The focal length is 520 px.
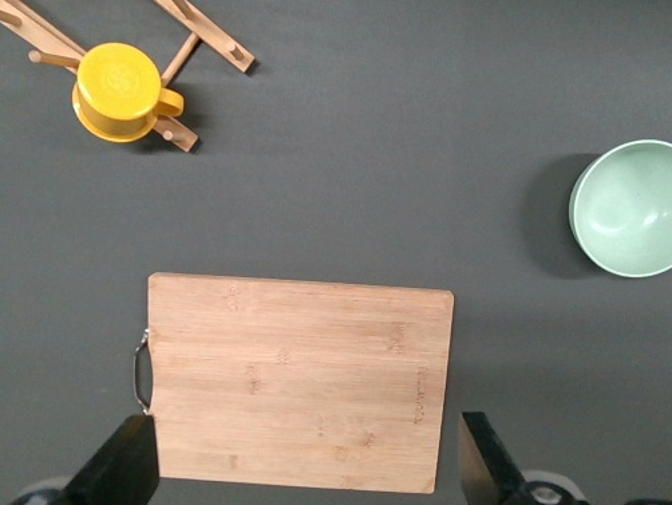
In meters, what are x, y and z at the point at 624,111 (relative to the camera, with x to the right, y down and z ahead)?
(0.303, -0.148, 0.537)

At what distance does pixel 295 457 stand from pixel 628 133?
509 millimetres

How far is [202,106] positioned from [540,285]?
0.412m

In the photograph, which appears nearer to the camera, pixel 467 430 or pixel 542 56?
pixel 467 430

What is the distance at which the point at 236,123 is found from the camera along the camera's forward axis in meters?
0.546

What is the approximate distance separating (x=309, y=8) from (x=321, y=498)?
54.6 cm

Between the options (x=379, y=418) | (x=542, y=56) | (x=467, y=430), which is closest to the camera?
(x=467, y=430)

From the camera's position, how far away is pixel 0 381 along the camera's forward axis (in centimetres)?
59.6

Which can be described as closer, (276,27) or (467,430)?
(467,430)

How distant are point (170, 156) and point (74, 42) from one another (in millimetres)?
150

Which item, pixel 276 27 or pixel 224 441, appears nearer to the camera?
pixel 276 27

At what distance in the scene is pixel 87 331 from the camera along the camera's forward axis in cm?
58.5

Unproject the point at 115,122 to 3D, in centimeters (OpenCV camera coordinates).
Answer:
(-19.3, -11.4, 45.4)

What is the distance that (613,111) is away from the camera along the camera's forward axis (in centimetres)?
53.7

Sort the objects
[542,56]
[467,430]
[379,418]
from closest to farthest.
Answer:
[467,430]
[542,56]
[379,418]

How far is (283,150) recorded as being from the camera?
0.550m

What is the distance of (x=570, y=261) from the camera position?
22.16 inches

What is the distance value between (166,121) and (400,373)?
36.0cm

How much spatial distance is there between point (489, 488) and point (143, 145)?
0.522 metres

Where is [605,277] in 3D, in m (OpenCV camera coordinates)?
(0.297, 0.028, 0.565)

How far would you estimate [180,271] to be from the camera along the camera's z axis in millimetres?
572

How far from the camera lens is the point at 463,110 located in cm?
54.0

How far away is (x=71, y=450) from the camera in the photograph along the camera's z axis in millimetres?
608
